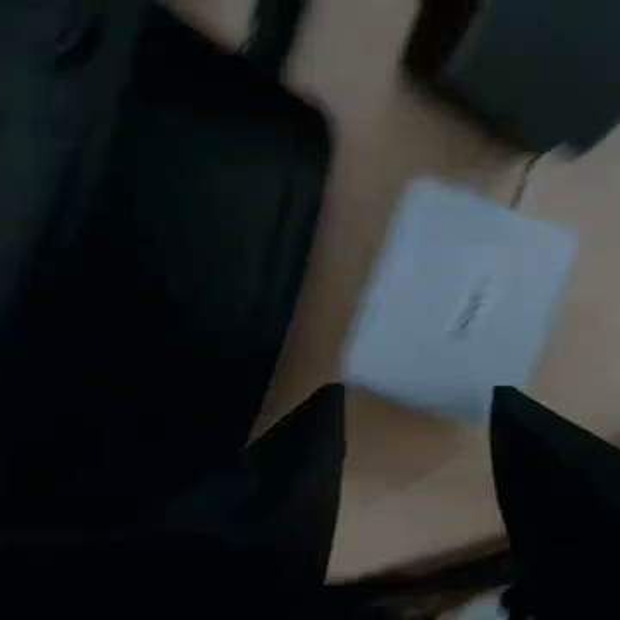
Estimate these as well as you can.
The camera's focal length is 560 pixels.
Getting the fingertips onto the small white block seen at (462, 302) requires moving 14 millimeters to the right, 9 millimeters up and 37 millimeters forward.
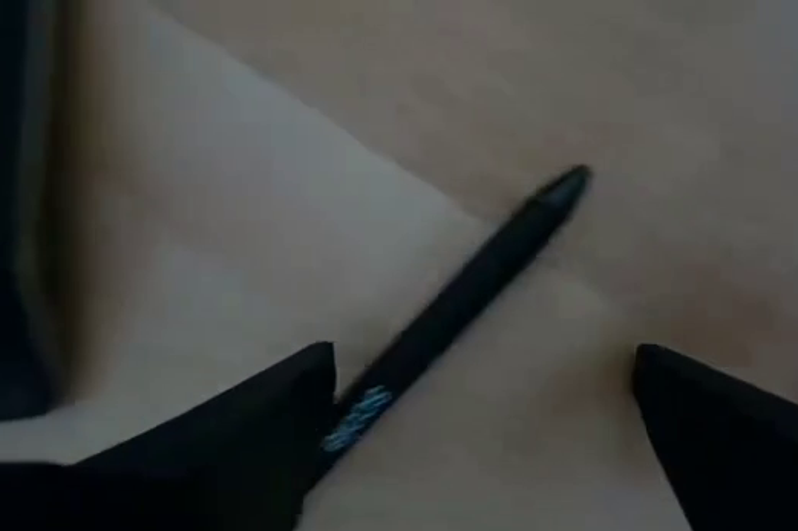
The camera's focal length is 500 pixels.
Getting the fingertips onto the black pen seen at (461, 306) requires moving 7 millimeters to the left, 12 millimeters up and 3 millimeters forward.
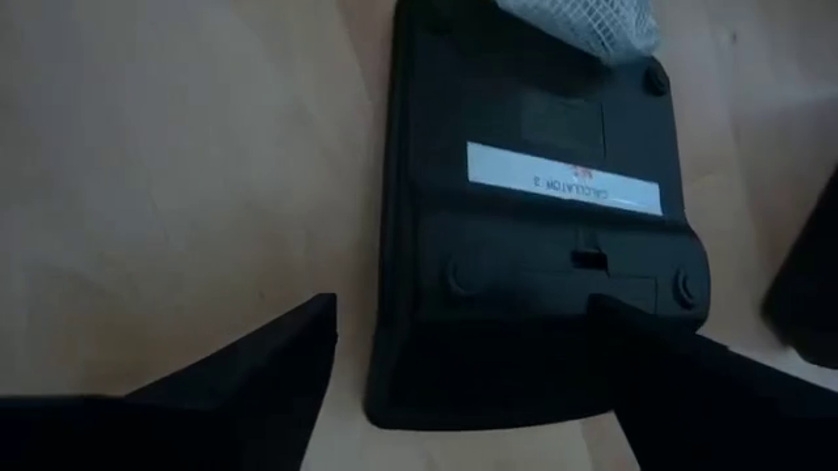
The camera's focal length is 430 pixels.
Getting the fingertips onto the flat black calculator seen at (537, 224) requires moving 22 millimeters to the right, 17 millimeters up and 18 millimeters forward.
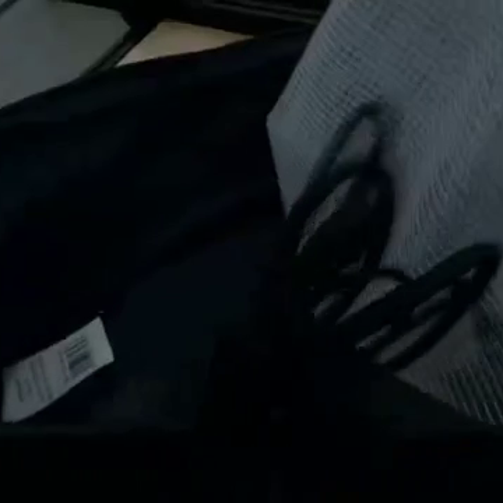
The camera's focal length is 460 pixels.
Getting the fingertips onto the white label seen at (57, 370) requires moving 79 millimeters to the left, 68 millimeters down and 80 millimeters forward.
